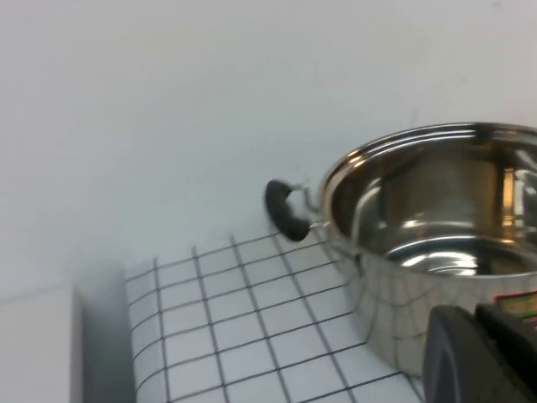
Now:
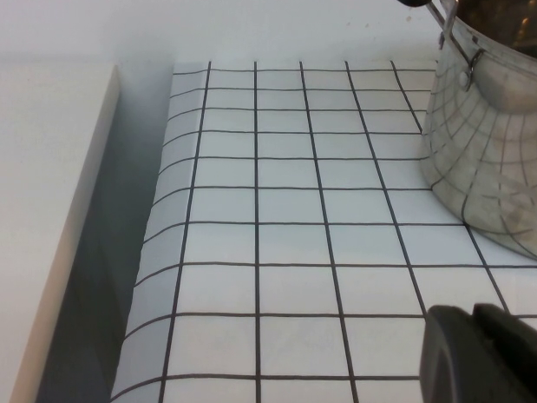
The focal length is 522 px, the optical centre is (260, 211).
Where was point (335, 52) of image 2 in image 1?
[258, 219]
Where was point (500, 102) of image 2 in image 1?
[389, 287]
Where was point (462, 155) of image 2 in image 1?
[379, 320]
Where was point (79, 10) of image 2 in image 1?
[30, 253]
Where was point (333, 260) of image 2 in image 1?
out of view
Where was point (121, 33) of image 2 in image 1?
[71, 259]
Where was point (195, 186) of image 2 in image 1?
[171, 400]
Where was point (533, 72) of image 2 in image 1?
[403, 270]
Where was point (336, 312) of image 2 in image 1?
out of view
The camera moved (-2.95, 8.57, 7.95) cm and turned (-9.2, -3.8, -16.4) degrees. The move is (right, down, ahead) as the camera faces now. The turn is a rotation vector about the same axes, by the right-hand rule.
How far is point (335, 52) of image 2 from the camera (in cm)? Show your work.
In image 1: (258, 219)
Lens distortion: small
Corrected for the turn = (258, 219) rotated by (9.2, 3.8, 16.4) degrees = (302, 140)
Shift in y = 140 − 52 = 88 px
Pixels from centre = 140 − 211 = -71 px
Depth = (focal length × move down − pixels from centre × move ahead) / shift = (522 × 8.57 − (-71) × 7.95) / 88 = (4473.54 − (-564.45)) / 88 = 5037.99 / 88 = 57.2 cm
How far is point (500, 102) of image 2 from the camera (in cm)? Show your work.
In image 1: (389, 287)
Lens distortion: small
Corrected for the turn = (389, 287) rotated by (9.2, 3.8, 16.4) degrees = (409, 243)
Shift in y = 243 − 102 = 141 px
Pixels from centre = 243 − 211 = 32 px
Depth = (focal length × move down − pixels from centre × move ahead) / shift = (522 × 8.57 − 32 × 7.95) / 141 = (4473.54 − 254.4) / 141 = 4219.14 / 141 = 29.9 cm
